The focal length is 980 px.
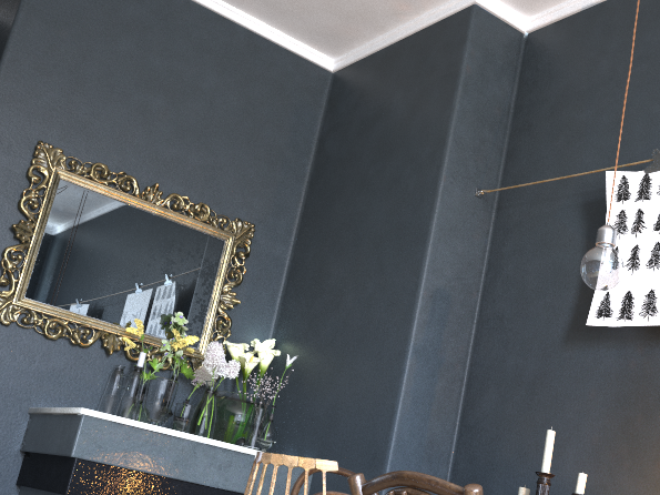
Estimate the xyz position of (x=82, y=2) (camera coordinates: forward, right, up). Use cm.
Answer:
(438, -107, 106)

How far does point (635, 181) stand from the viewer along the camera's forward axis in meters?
3.31

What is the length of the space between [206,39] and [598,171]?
6.84 ft

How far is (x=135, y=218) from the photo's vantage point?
4.36 m

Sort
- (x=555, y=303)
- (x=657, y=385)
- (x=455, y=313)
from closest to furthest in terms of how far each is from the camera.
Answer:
(x=657, y=385) → (x=555, y=303) → (x=455, y=313)

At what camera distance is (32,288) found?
13.4ft

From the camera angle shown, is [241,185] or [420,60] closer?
[420,60]

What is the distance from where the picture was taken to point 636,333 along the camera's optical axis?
10.5 ft

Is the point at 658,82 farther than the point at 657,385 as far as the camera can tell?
Yes

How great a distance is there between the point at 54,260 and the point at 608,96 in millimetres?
2323

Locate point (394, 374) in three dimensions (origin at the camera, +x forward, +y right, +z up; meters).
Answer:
(3.76, 0.25, -0.49)

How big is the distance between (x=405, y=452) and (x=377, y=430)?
0.14 m

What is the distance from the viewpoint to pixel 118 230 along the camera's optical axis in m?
4.31

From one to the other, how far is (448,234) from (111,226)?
1457mm

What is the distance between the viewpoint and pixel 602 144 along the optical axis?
3646 millimetres

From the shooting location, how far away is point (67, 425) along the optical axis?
3624 mm

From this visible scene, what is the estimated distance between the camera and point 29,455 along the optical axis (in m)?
3.94

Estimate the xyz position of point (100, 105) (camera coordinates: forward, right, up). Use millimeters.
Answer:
(4364, -989, 611)

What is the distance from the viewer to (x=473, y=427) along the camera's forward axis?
147 inches

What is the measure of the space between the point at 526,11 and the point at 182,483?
2410 mm

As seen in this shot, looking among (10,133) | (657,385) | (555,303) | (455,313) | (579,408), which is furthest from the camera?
(10,133)

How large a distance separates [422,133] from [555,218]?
29.0 inches

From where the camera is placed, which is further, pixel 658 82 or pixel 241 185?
pixel 241 185
